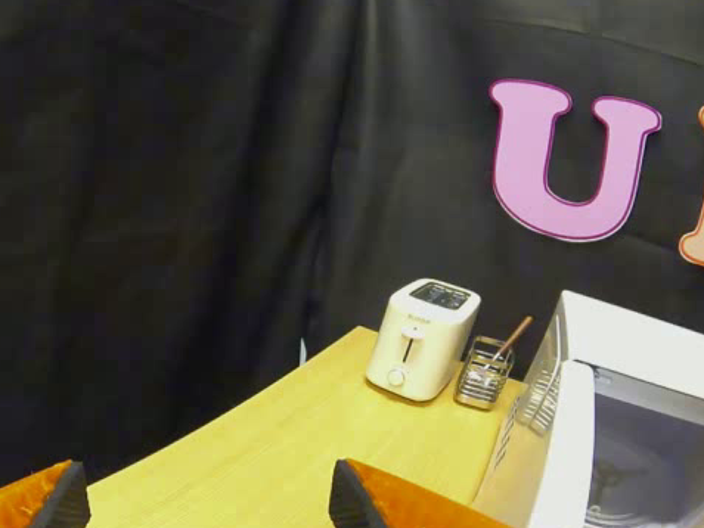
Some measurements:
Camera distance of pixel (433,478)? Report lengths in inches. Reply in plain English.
In this image, the depth of pixel (433,478) is roughly 21.0 in.
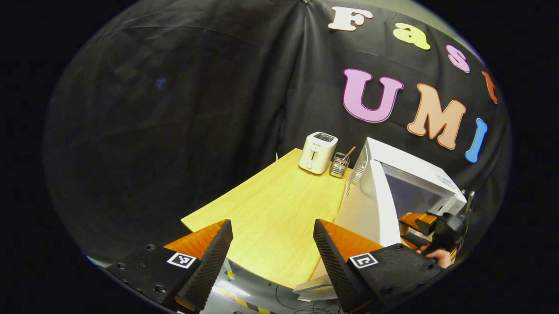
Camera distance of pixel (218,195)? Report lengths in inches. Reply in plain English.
In this image, the depth of pixel (218,195) is roughly 28.9 in.
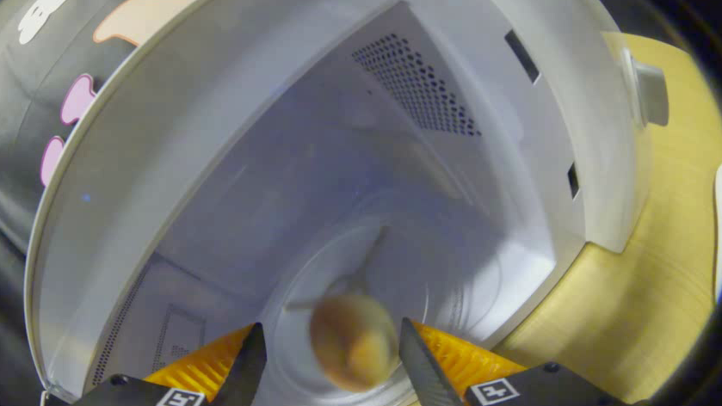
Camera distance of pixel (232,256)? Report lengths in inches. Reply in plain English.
In this image, the depth of pixel (232,256) is roughly 12.1 in.
